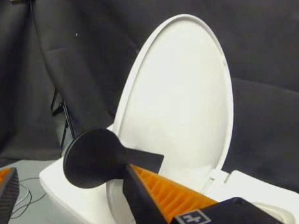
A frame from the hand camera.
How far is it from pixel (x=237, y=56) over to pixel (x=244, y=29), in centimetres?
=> Going straight from pixel (x=237, y=56) to pixel (x=244, y=29) covers 9.4 cm.
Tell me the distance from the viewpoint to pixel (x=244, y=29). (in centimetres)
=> In camera coordinates, pixel (x=244, y=29) has a depth of 53.7 cm.
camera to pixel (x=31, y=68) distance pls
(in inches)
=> Pixel (x=31, y=68) has a depth from the camera of 34.9 in.
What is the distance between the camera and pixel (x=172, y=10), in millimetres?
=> The camera sees pixel (x=172, y=10) at a depth of 613 mm.
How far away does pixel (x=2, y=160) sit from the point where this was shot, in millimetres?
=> The z-distance from the camera to pixel (x=2, y=160) is 976 mm.
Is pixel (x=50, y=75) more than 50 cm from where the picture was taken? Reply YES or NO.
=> YES
